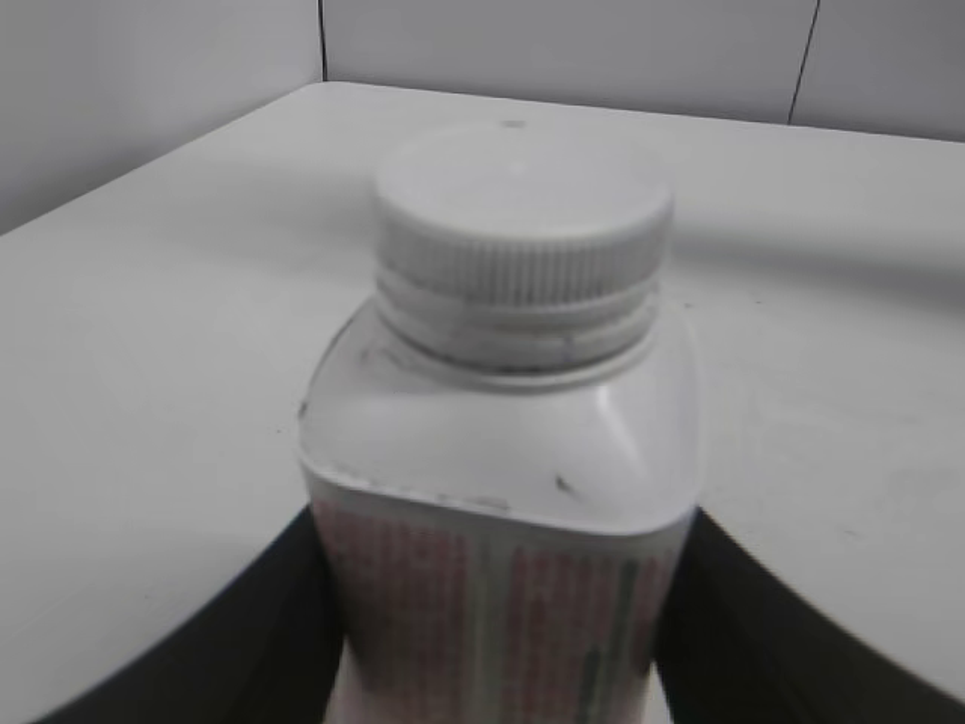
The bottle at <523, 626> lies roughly 2.5 cm from the fingertips.
